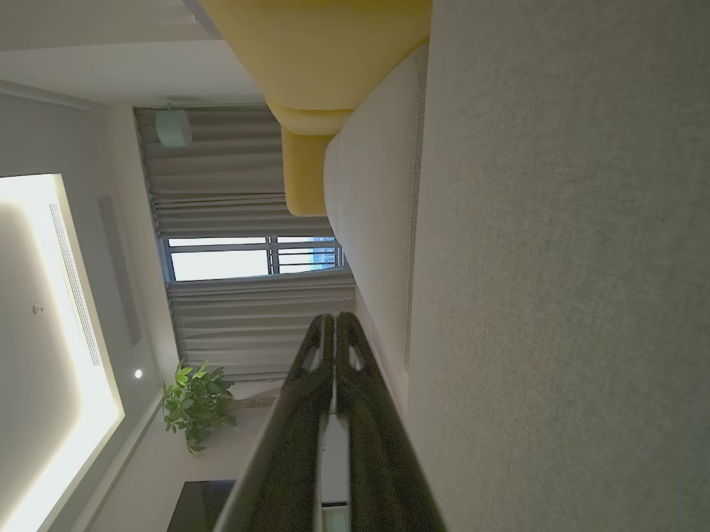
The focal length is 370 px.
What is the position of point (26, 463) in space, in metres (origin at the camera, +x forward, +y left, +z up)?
(2.162, 2.236, -1.339)

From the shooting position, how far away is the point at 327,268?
403.8 cm

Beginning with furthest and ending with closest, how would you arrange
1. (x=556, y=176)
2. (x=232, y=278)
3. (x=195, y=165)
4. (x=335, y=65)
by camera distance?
(x=232, y=278)
(x=195, y=165)
(x=335, y=65)
(x=556, y=176)

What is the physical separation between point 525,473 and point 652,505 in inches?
2.85

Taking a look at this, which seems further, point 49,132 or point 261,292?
point 261,292

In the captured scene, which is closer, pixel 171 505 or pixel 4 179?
pixel 4 179

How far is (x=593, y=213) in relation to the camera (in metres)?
0.152

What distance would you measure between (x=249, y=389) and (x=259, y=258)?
1.539 meters

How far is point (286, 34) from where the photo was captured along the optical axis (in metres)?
0.591

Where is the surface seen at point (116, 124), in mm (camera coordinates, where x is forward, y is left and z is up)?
(3305, 2212, 1319)

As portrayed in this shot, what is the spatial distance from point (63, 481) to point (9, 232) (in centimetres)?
185.3

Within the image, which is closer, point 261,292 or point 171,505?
point 171,505

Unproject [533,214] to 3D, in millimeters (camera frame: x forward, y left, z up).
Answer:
(189, -89, 25)

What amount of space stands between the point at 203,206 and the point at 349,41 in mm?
3422

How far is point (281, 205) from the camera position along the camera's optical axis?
374.6cm

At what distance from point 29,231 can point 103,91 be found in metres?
1.130

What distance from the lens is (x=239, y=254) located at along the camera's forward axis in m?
3.986

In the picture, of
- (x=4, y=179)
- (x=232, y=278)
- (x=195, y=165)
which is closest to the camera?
(x=4, y=179)

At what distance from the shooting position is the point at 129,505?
2.594 meters

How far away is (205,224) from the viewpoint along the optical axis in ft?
12.220

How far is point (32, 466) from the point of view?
2206mm

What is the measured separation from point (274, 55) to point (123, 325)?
364.0 centimetres

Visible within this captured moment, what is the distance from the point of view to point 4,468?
6.462 feet
